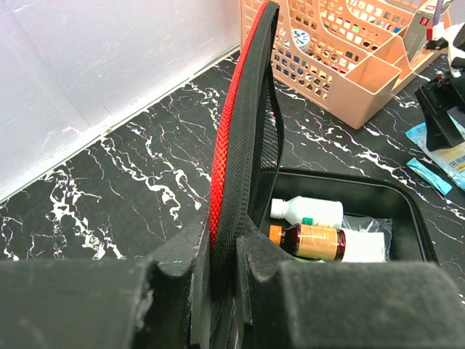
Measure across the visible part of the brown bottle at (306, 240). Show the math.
Real size ≈ 4.1 cm
Opposite edges: (305, 256), (309, 225)
Size in pixels = √((309 - 305)² + (256 - 225)²) = 31 px
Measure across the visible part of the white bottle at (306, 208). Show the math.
Real size ≈ 4.0 cm
Opposite edges: (305, 224), (308, 197)
Size in pixels = √((308 - 305)² + (224 - 197)²) = 27 px
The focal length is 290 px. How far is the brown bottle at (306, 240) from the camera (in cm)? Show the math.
Depth = focal length × real size / size in pixels = 290 × 4.1 / 31 = 38.4 cm
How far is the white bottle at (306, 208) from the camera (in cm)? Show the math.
Depth = focal length × real size / size in pixels = 290 × 4.0 / 27 = 43.0 cm
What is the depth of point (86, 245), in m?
0.45
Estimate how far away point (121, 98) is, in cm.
57.5
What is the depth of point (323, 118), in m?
0.55
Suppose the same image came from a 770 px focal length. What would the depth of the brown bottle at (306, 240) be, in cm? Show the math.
Depth = focal length × real size / size in pixels = 770 × 4.1 / 31 = 101.8 cm
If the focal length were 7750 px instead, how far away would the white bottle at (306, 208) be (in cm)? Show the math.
Depth = focal length × real size / size in pixels = 7750 × 4.0 / 27 = 1148.1 cm
